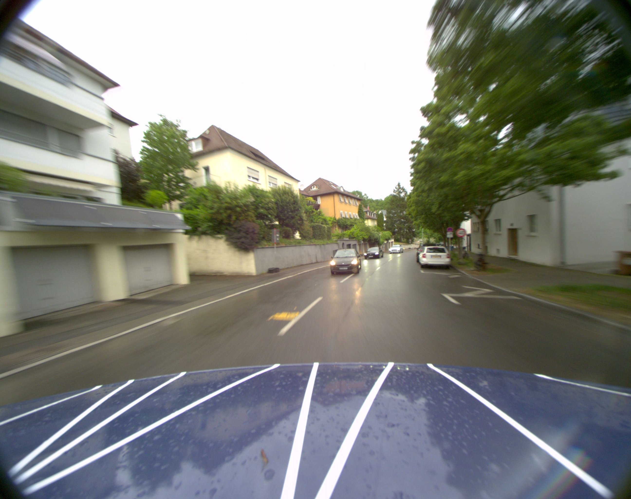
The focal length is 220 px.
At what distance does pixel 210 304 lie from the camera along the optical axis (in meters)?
7.69

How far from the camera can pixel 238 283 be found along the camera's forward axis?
1192cm

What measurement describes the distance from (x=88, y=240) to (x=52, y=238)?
850 mm

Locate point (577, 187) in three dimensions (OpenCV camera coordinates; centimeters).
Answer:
(1066, -264, 905)

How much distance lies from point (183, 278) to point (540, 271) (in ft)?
58.8

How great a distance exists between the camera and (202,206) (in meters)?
15.7

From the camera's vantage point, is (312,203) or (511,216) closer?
(511,216)

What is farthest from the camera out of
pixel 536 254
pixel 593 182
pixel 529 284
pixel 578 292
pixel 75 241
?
pixel 536 254

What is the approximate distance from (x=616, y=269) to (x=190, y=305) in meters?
15.9

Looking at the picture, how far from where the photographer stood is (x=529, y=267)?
1256 centimetres

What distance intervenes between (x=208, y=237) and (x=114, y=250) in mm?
6519

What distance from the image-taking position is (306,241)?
2239cm

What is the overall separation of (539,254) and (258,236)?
16971 mm

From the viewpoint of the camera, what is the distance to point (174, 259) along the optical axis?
10664mm

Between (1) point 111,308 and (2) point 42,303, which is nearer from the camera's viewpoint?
(2) point 42,303

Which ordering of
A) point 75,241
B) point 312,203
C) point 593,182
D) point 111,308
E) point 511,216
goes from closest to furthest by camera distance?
point 75,241 → point 111,308 → point 593,182 → point 511,216 → point 312,203

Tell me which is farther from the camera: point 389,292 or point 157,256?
point 157,256

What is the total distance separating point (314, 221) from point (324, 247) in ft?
40.5

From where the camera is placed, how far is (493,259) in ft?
58.7

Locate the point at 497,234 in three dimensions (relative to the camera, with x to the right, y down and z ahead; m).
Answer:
(16.39, -1.60, 20.13)

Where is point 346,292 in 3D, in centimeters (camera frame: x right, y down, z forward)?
(107, 146, 794)

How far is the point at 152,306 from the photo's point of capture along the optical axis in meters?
7.72

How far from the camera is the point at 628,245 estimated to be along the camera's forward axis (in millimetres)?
10548
